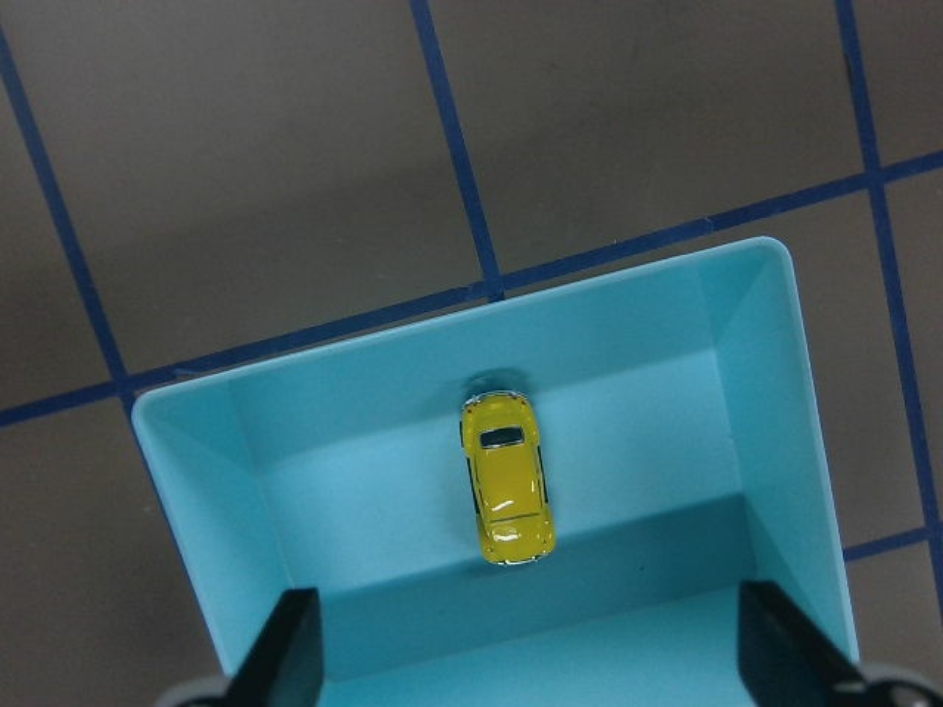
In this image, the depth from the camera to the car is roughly 40.2 cm.
